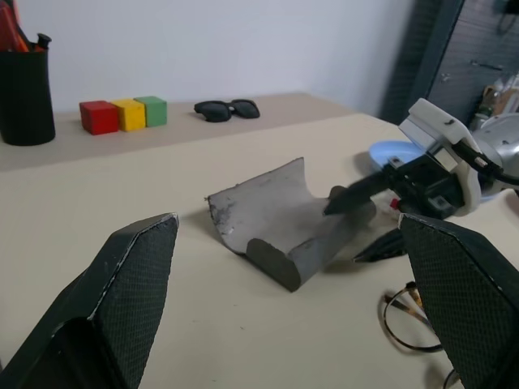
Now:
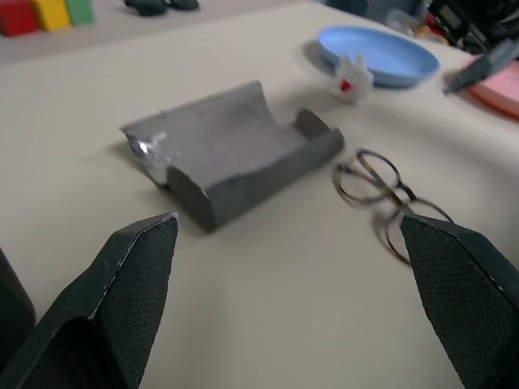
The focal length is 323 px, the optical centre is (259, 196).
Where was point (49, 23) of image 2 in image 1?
[128, 124]
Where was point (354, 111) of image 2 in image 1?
hidden
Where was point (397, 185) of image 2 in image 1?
hidden
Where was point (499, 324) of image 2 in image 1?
on the gripper
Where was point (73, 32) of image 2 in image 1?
[148, 132]
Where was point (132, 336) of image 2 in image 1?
on the gripper
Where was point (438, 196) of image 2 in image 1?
hidden
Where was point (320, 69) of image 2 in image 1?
hidden
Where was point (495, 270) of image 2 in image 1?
on the gripper
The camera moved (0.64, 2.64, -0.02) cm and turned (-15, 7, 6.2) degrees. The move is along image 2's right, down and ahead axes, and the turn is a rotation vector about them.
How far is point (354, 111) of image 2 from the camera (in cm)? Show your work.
Same point in image 1: hidden, so can't triangulate
Depth ≈ 37.5 cm
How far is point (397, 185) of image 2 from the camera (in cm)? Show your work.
Same point in image 1: hidden, so can't triangulate
Depth ≈ 27.7 cm
